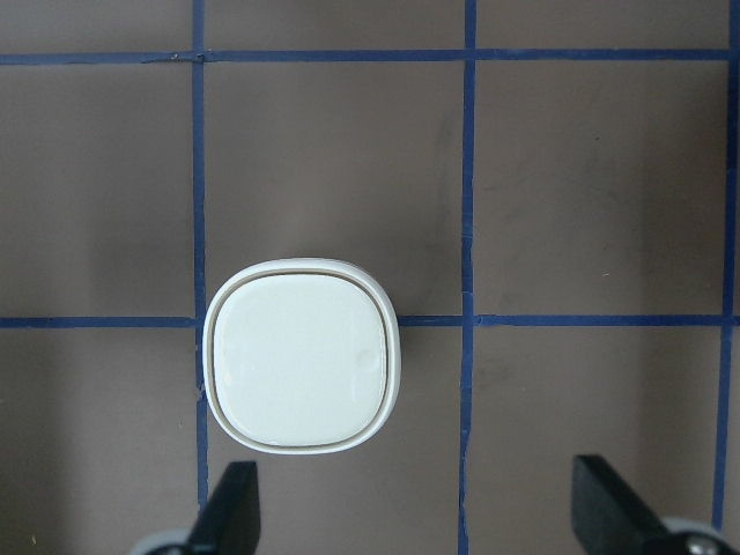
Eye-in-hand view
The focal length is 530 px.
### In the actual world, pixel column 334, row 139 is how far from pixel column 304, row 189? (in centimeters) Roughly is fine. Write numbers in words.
five centimetres

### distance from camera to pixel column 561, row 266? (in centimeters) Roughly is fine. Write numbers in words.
forty-eight centimetres

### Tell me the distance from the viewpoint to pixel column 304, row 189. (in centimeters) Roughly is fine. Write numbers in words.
forty-eight centimetres

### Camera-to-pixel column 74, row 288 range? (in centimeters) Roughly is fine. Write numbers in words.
forty-nine centimetres

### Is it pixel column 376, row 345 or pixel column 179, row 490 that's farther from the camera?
pixel column 179, row 490

